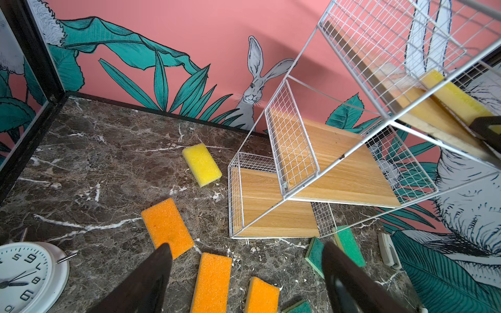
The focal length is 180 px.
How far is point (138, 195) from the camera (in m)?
0.411
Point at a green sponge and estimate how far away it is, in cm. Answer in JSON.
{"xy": [345, 240], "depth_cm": 57.6}
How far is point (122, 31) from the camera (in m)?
0.405
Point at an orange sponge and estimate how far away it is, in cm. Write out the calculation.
Position in the image: (167, 229)
Endpoints: (155, 205), (179, 255)
Apparent span = sqrt((179 - 155)^2 + (255 - 205)^2) = 55 px
True span ≈ 11.4 cm
Distance = focal length * true span / apparent span = 180 * 11.4 / 55 = 37.3 cm
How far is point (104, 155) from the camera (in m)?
0.426
